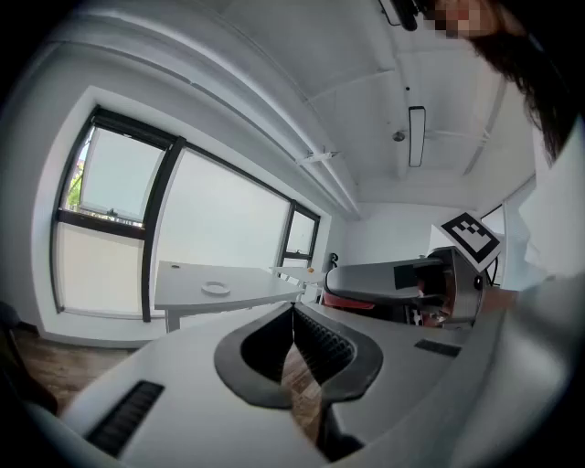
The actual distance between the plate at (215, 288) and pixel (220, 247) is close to 0.87m.
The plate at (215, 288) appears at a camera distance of 0.64m.
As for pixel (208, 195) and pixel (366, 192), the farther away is pixel (366, 192).
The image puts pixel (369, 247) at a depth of 2.92m.
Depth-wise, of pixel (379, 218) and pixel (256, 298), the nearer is pixel (256, 298).
